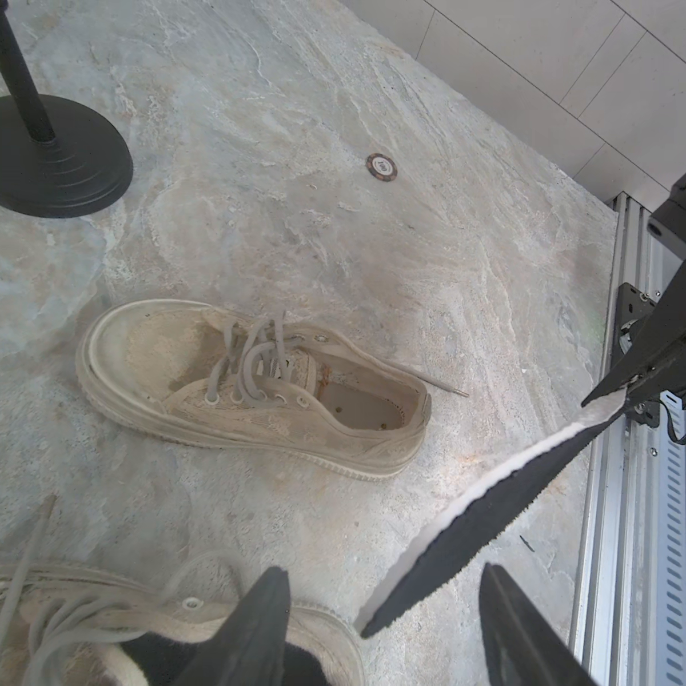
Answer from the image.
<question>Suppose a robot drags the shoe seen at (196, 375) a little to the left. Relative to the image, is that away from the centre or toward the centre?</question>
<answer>away from the centre</answer>
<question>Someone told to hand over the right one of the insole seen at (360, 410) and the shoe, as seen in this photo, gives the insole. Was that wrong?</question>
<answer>no</answer>
